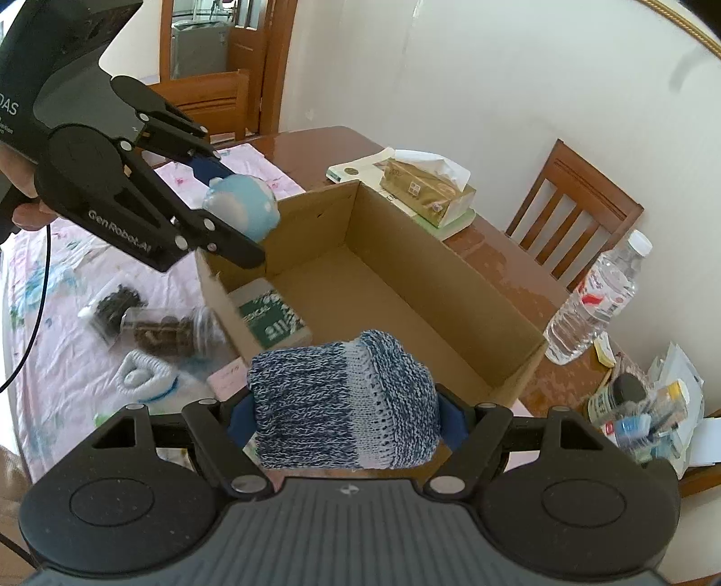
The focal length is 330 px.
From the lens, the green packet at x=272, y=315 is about 31.9 cm away.
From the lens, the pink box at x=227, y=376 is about 28.5 cm away.
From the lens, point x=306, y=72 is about 170.1 cm away.
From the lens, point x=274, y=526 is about 4.5 cm away.
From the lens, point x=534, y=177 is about 105.6 cm away.
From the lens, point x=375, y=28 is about 121.0 cm away.
